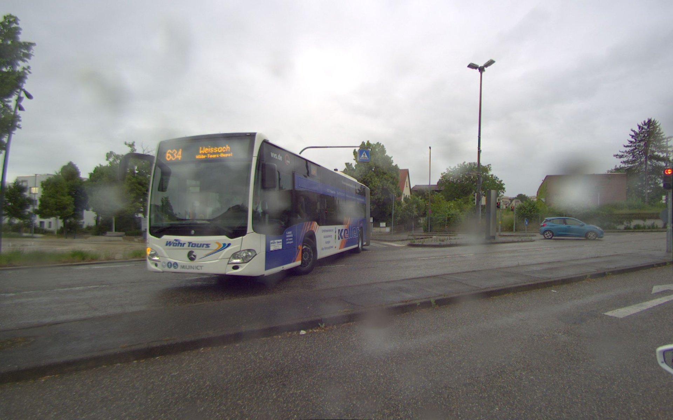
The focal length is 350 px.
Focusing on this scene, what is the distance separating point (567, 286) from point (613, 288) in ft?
2.98

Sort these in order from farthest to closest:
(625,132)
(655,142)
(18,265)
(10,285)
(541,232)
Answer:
1. (625,132)
2. (655,142)
3. (541,232)
4. (18,265)
5. (10,285)

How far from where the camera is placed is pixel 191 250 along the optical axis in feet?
21.6

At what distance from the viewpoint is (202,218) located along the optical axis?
681 centimetres

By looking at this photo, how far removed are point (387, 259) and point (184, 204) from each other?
6.36m

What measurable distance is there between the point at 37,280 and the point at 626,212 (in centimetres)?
4982

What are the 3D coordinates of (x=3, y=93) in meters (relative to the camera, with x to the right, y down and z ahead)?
(-10.80, -3.68, 11.11)

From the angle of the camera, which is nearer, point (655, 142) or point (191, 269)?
point (191, 269)

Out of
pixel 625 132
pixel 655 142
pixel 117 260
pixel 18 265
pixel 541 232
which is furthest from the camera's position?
pixel 625 132

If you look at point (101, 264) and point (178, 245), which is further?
point (101, 264)

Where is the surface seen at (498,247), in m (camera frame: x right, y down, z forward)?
(7.05, 1.48, 15.22)

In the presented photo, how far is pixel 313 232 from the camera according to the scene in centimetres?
924

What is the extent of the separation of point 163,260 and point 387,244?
12530mm

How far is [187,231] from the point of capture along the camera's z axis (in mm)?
6543

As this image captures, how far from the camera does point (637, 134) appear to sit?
212 ft

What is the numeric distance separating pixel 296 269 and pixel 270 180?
2.89 metres

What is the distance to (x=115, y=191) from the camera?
34856 mm

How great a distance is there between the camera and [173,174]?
7.10 m

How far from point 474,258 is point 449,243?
626cm

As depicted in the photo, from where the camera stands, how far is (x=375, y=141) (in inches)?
1737

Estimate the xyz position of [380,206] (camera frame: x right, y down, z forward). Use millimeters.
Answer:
(5306, -711, 44334)

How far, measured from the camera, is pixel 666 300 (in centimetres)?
603

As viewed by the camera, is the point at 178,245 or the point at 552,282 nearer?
the point at 178,245
